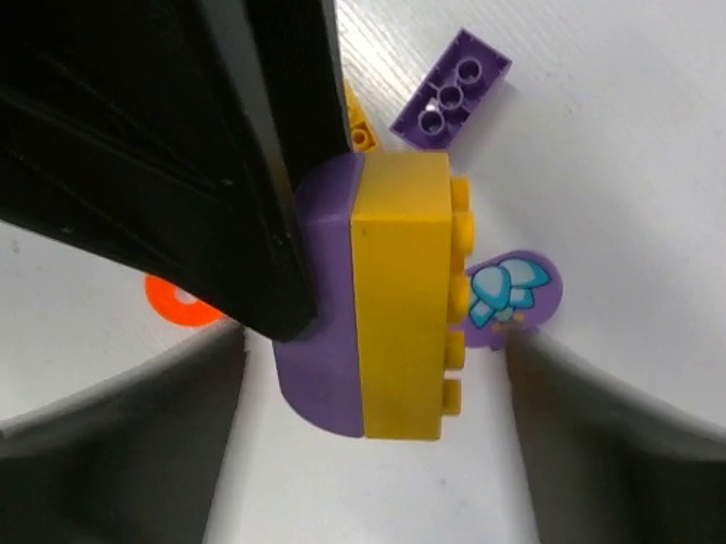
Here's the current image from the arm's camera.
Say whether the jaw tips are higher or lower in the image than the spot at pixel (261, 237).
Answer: lower
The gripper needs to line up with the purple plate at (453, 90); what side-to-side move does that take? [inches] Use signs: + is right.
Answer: 1.3
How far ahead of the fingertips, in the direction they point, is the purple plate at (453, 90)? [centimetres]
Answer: 17.3
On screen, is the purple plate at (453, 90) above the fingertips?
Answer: yes
